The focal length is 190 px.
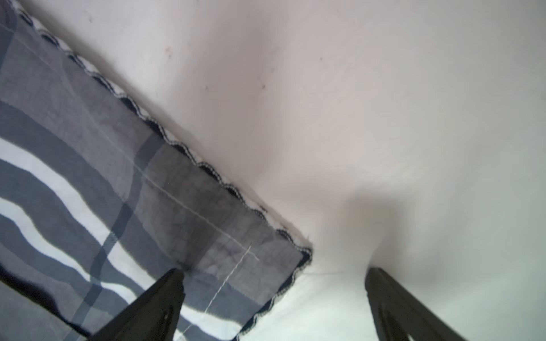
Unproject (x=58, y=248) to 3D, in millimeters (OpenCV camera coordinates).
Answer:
(-138, 48, 123)

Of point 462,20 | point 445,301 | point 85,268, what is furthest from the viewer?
point 85,268

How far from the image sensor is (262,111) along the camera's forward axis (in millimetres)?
86

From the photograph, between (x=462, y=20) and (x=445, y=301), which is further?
(x=445, y=301)

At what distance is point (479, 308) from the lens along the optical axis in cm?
8.7

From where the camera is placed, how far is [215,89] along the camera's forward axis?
8.8 centimetres

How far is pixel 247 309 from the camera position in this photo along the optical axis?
110 mm

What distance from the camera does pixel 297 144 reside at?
0.284 ft

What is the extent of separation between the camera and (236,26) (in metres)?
0.080

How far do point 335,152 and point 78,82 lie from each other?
0.127m

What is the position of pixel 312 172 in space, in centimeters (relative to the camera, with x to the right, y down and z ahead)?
(1.8, 0.1, 8.8)

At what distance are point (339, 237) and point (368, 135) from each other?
0.152 ft

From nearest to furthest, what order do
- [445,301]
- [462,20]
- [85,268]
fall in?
1. [462,20]
2. [445,301]
3. [85,268]

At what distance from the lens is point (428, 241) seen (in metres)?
0.085

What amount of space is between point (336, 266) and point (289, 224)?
1.23 inches

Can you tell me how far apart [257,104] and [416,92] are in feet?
0.209

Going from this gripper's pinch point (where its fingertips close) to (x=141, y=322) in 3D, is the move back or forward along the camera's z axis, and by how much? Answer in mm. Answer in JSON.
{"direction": "back", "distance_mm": 25}

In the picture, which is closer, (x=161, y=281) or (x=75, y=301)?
(x=161, y=281)

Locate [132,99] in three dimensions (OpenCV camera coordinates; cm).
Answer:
(-6.8, -3.2, 9.3)

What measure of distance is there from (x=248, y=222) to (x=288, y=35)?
0.081 metres

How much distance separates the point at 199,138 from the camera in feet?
0.310

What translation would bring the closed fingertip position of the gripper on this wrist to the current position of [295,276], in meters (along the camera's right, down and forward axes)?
(0.012, 0.002, 0.005)

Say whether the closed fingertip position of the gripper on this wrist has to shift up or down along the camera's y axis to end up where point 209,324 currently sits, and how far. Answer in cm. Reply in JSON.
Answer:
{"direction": "down", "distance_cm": 3.7}

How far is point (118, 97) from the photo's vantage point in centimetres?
9.3

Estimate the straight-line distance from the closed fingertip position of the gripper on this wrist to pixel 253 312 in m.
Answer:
0.031

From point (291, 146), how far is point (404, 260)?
7.2 centimetres

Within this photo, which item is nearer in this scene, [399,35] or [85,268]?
[399,35]
